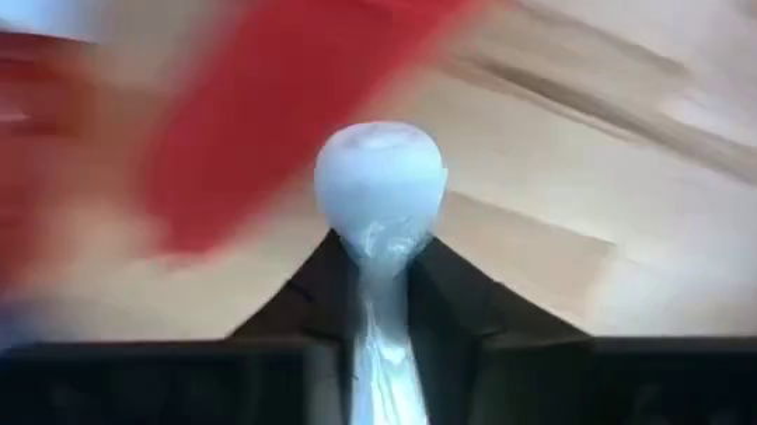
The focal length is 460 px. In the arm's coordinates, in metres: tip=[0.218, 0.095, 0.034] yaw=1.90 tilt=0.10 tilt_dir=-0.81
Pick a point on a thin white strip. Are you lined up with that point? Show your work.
Thin white strip: at (383, 289)
Going straight down, the gripper lands at: (391, 166)
Error right in the image: about -0.001 m
Error up in the image: about 0.001 m
Image right, in the arm's axes = (cos(yaw), sin(yaw)) = (cos(1.90), sin(1.90)) = (-0.323, 0.946)
Image up, in the arm's axes = (-sin(yaw), cos(yaw)) = (-0.946, -0.323)
Move = error right * image right + error up * image up = -0.001 * (-0.323, 0.946) + 0.001 * (-0.946, -0.323) = (-0.001, -0.001) m
Goal = tip + move = (0.218, 0.095) + (-0.001, -0.001) = (0.217, 0.094) m
Distance to move = sqrt((-0.001)^2 + (-0.001)^2) = 0.001 m
Lined up (within 0.02 m)? 0.001 < 0.02, so yes
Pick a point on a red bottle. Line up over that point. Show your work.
Red bottle: at (320, 76)
Going straight down, the gripper lands at: (391, 166)
Error right in the image: about -0.023 m
Error up in the image: about 0.033 m
Image right, in the arm's axes = (cos(yaw), sin(yaw)) = (cos(1.90), sin(1.90)) = (-0.323, 0.946)
Image up, in the arm's axes = (-sin(yaw), cos(yaw)) = (-0.946, -0.323)
Move = error right * image right + error up * image up = -0.023 * (-0.323, 0.946) + 0.033 * (-0.946, -0.323) = (-0.024, -0.032) m
Goal = tip + move = (0.218, 0.095) + (-0.024, -0.032) = (0.194, 0.063) m
Distance to move = sqrt((-0.024)^2 + (-0.032)^2) = 0.040 m
Already lined up (within 0.02 m)? 0.040 >= 0.02, so no
